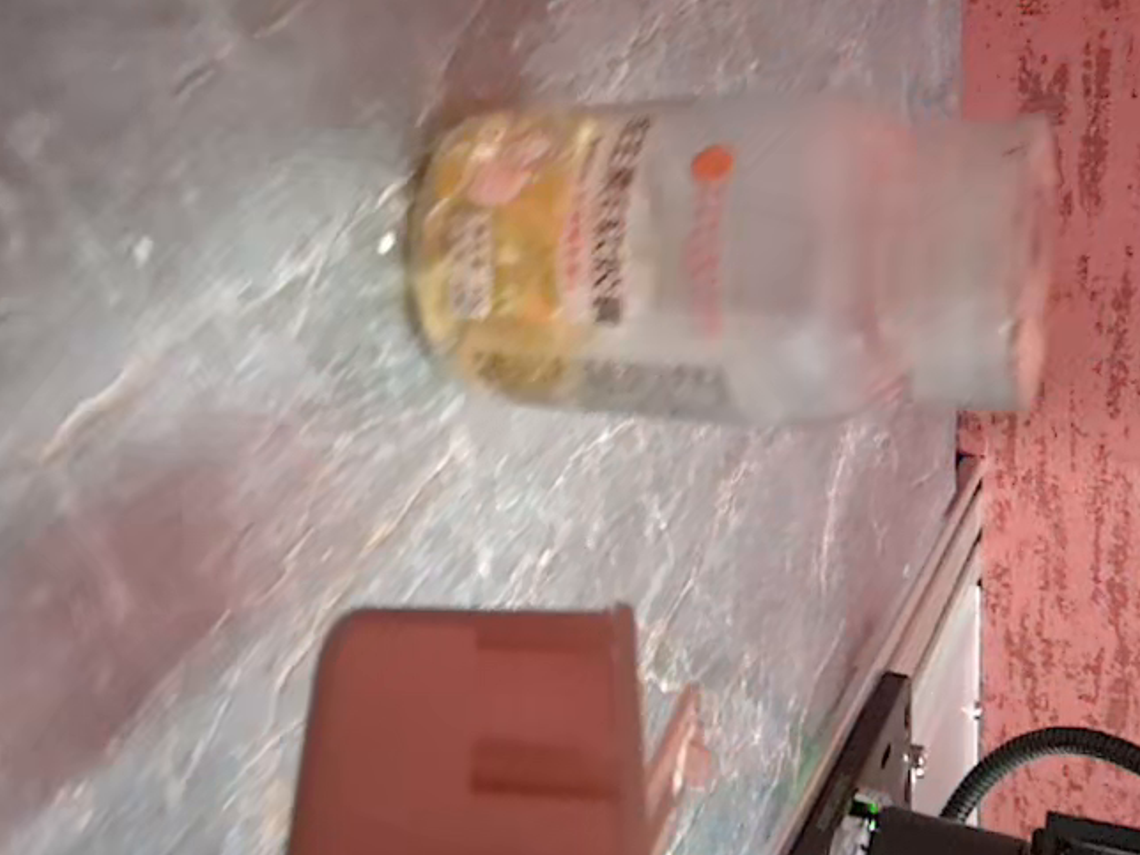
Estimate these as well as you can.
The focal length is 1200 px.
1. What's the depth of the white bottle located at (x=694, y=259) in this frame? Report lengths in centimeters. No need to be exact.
18
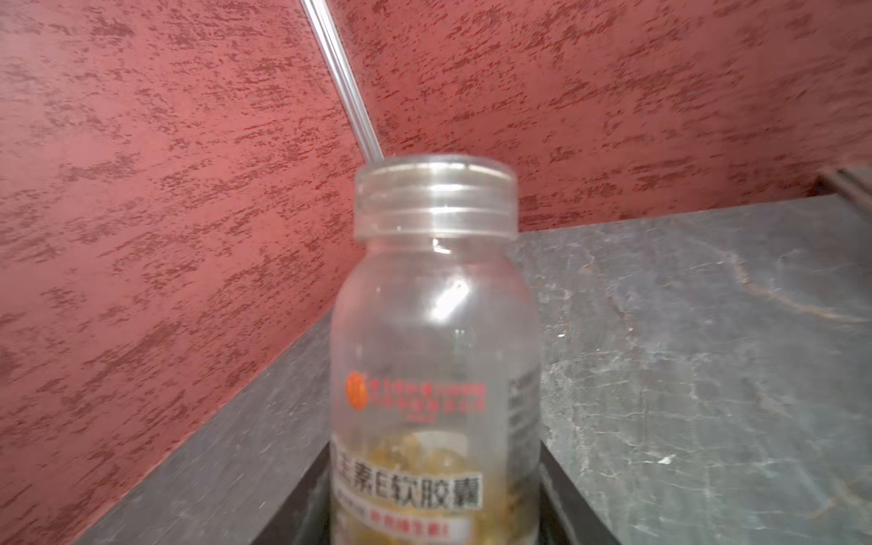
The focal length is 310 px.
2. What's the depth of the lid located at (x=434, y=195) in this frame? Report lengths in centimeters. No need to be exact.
6
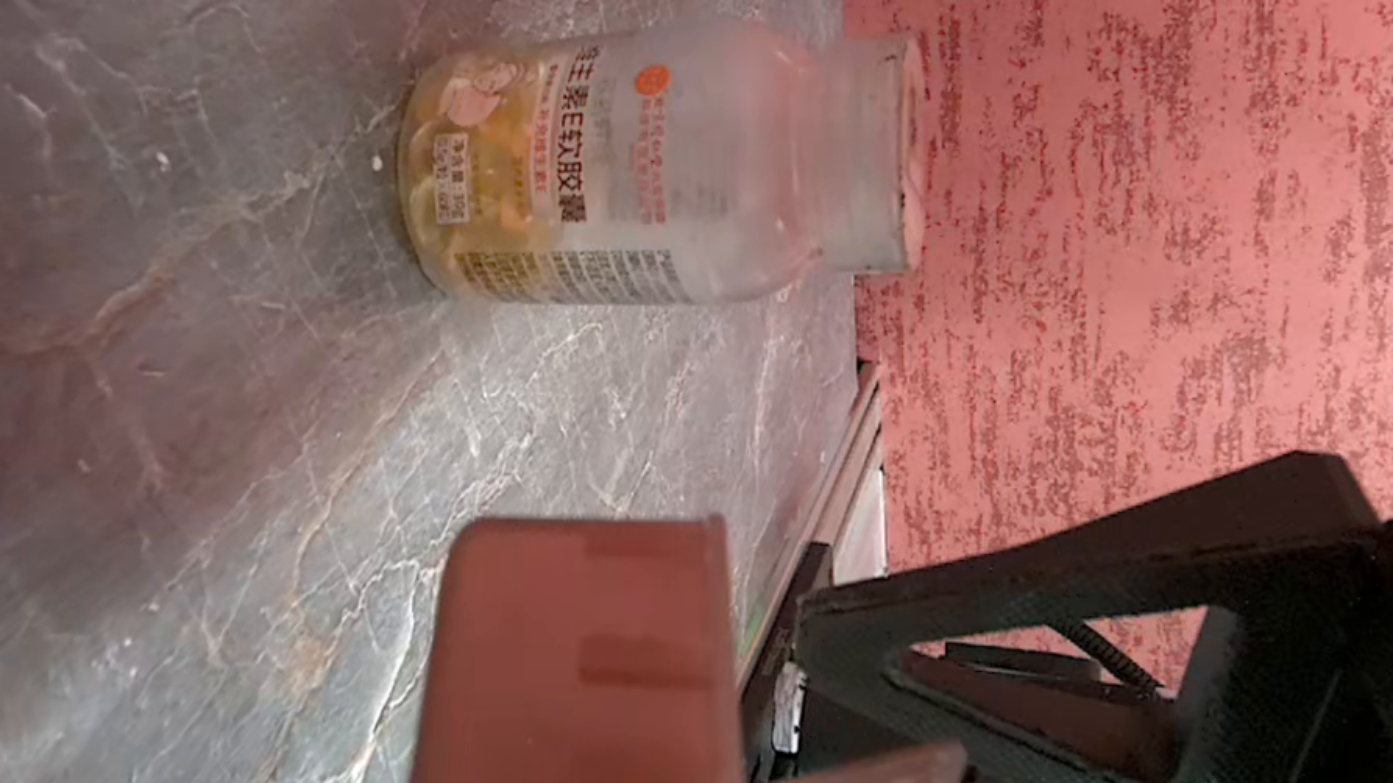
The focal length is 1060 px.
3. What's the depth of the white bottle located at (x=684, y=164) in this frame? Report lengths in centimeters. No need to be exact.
18
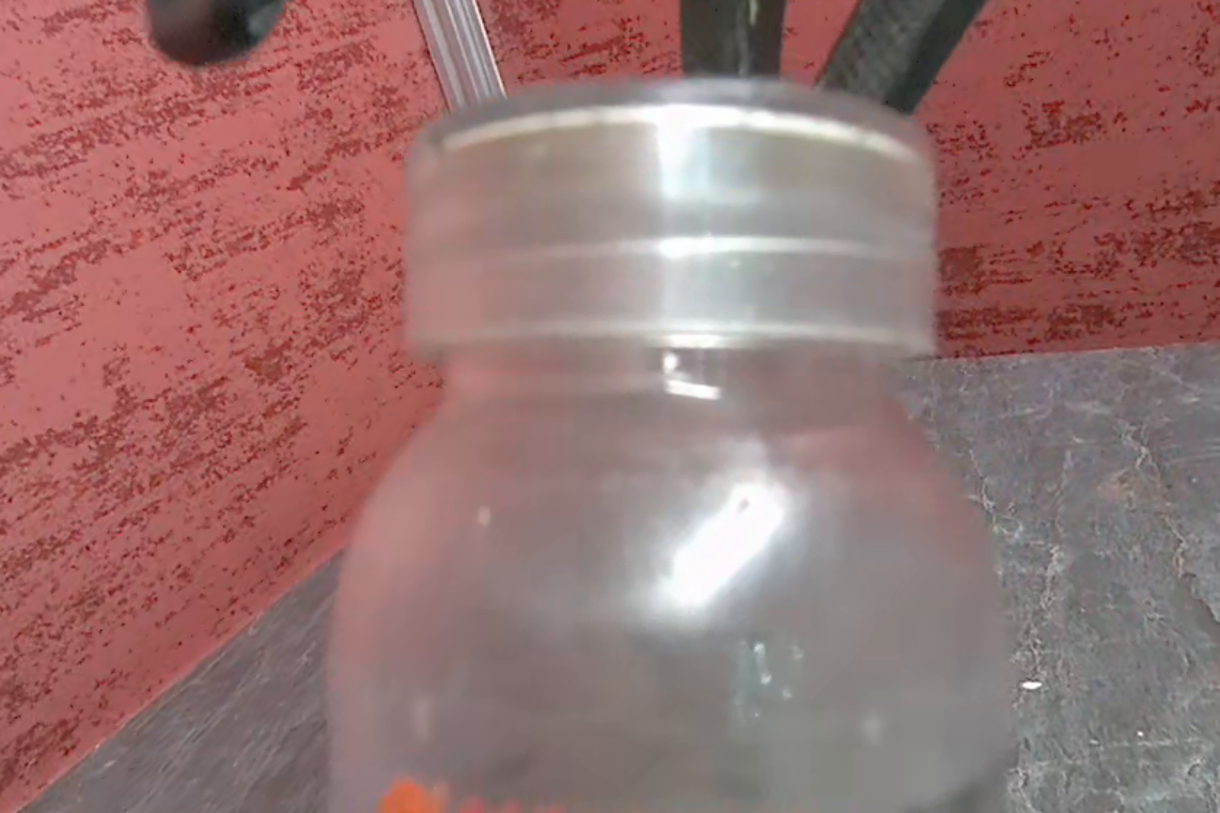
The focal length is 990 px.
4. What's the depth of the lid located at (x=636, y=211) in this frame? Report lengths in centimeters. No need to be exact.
6
